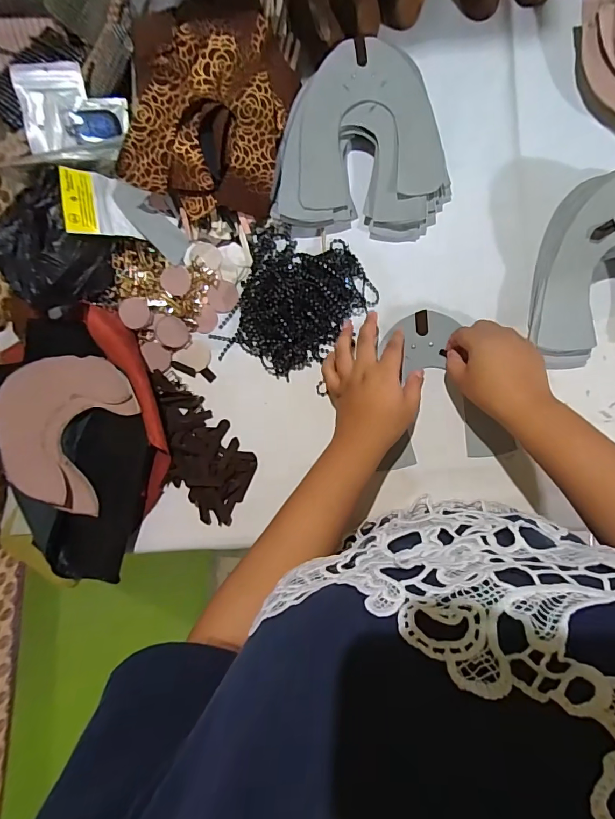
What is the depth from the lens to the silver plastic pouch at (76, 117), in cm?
48.1
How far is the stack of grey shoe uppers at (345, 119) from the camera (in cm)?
46.5
